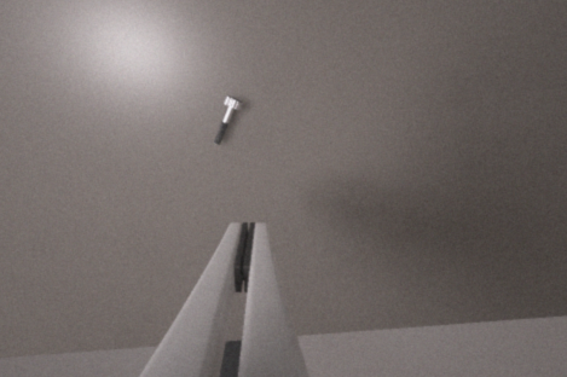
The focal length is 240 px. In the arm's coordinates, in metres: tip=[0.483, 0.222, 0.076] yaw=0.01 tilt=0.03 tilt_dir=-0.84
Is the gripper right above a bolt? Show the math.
Bolt: pixel (225, 125)
Going straight down, the gripper lands at: (256, 168)
Gap right in the image: about -0.020 m
Gap up in the image: about 0.034 m
Image right, in the arm's axes = (cos(yaw), sin(yaw)) = (cos(0.01), sin(0.01)) = (1.000, 0.010)
Image up, in the arm's axes = (-sin(yaw), cos(yaw)) = (-0.010, 1.000)
Move = gap right * image right + gap up * image up = -0.020 * (1.000, 0.010) + 0.034 * (-0.010, 1.000) = (-0.020, 0.034) m
Target = tip + move = (0.483, 0.222) + (-0.020, 0.034) = (0.463, 0.256) m
Distance to move = sqrt((-0.020)^2 + 0.034^2) = 0.039 m
Lined up (within 0.02 m)? 0.039 >= 0.02, so no
